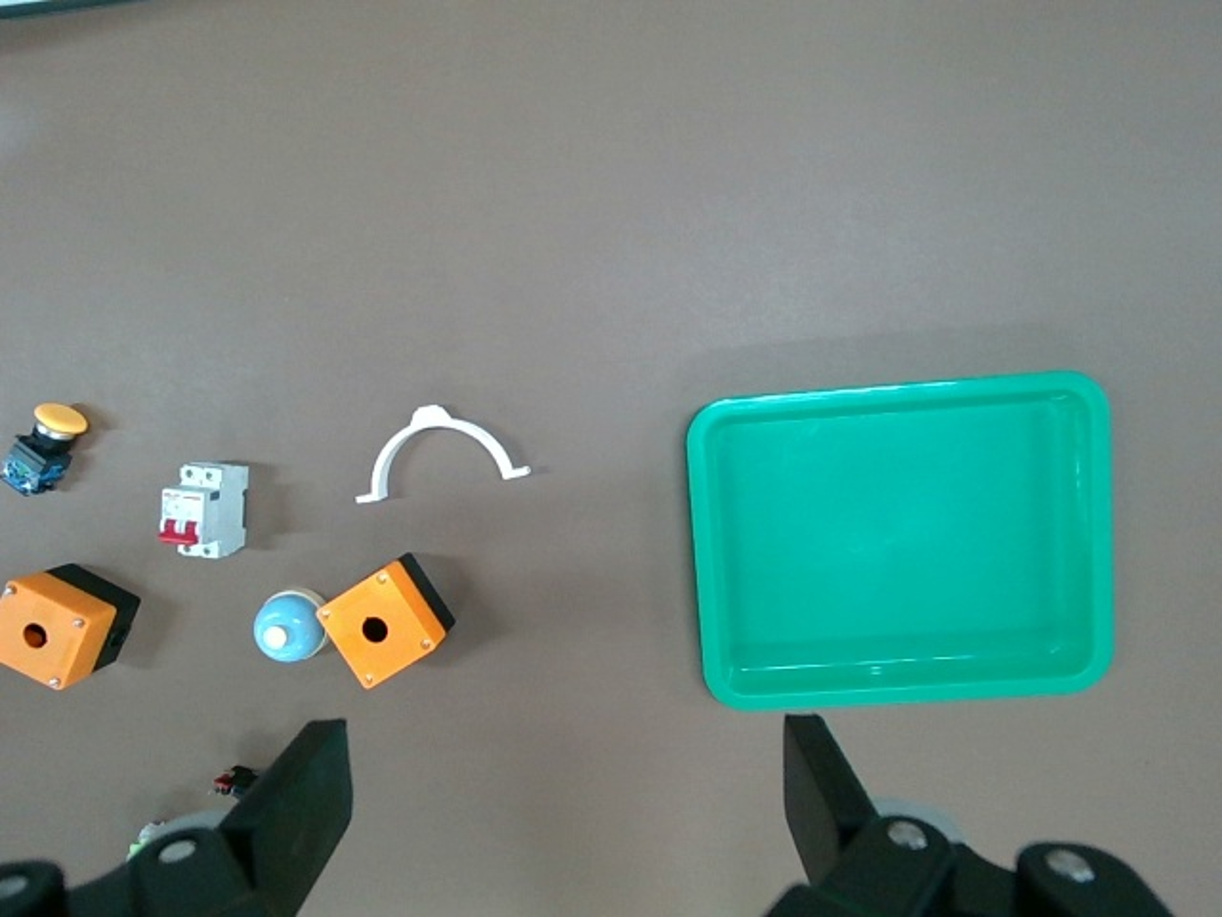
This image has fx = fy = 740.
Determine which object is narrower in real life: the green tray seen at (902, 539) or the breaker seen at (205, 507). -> the breaker
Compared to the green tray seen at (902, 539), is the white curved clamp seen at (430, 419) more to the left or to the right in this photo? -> left
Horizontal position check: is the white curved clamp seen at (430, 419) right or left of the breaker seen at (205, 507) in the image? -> right
